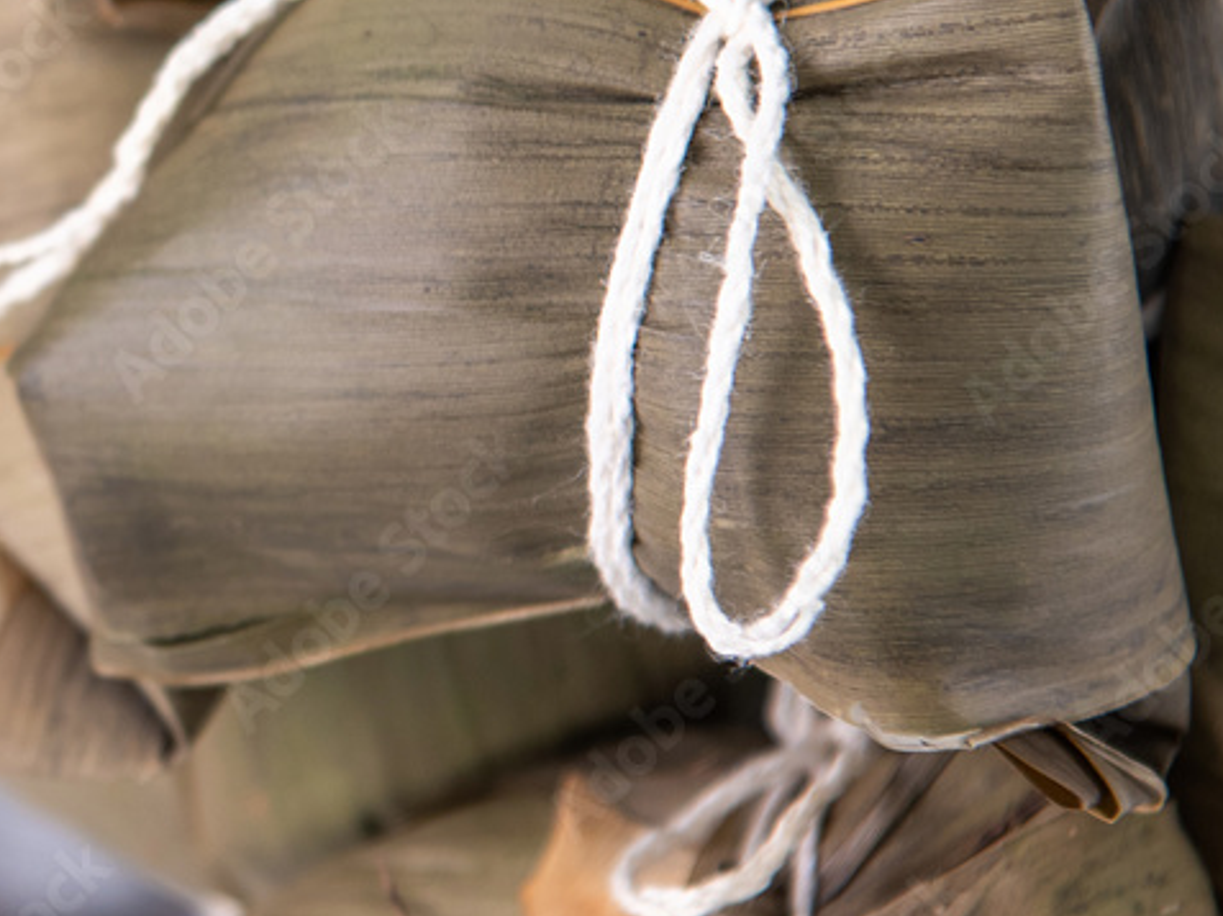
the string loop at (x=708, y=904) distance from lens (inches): 7.9
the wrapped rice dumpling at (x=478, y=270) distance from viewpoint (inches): 7.1
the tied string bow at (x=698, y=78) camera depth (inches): 6.7
